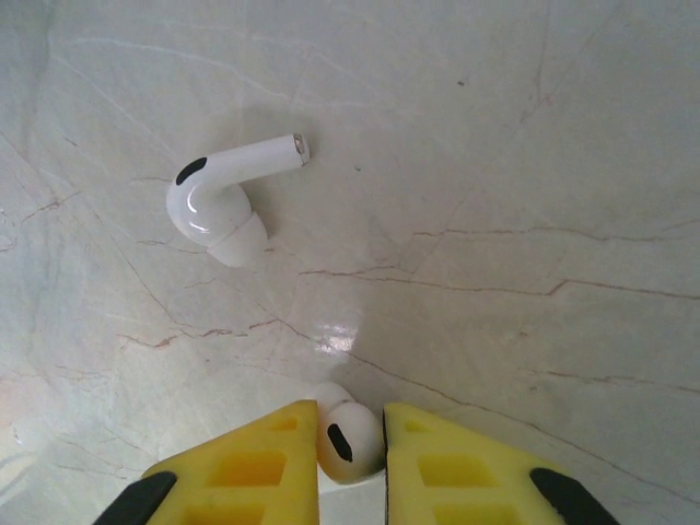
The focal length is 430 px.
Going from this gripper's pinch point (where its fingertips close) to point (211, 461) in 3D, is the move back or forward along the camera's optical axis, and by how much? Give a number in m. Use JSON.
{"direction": "back", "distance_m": 0.026}

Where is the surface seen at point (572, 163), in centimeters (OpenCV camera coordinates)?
(3.3, -1.5, 6.2)

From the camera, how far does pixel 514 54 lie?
2.40 inches

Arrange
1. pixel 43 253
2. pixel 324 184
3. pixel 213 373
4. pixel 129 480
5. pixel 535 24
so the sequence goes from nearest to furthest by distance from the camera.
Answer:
pixel 535 24 → pixel 324 184 → pixel 213 373 → pixel 43 253 → pixel 129 480

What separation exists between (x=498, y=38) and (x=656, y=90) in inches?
0.85

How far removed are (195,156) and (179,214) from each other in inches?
0.76

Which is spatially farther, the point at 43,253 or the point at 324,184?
the point at 43,253

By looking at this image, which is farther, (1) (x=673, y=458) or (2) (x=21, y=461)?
(2) (x=21, y=461)

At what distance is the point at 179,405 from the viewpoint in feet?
0.439

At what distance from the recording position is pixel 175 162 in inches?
3.92

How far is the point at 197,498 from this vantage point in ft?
0.189

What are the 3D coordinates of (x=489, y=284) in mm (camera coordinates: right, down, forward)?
(25, 4, 74)

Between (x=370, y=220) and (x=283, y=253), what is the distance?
0.89 inches

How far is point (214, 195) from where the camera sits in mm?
81

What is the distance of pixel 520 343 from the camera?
75 mm

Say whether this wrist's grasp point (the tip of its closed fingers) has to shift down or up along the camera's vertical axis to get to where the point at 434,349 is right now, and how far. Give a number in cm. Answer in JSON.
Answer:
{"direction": "up", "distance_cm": 1.8}

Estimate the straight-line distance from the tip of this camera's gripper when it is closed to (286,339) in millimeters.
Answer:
25

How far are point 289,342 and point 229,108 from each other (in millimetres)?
53

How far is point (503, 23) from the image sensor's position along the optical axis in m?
0.060

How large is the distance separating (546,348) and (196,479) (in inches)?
2.34

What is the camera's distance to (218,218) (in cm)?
8.3

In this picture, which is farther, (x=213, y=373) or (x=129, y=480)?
(x=129, y=480)

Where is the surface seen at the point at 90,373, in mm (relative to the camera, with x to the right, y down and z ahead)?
(-93, 40, 156)

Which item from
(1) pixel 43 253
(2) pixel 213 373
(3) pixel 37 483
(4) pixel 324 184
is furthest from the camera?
(3) pixel 37 483

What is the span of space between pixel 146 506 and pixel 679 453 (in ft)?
0.265

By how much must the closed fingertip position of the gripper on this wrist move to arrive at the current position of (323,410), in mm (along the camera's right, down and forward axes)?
(-6, -3, 1)

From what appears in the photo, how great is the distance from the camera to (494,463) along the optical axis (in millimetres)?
66
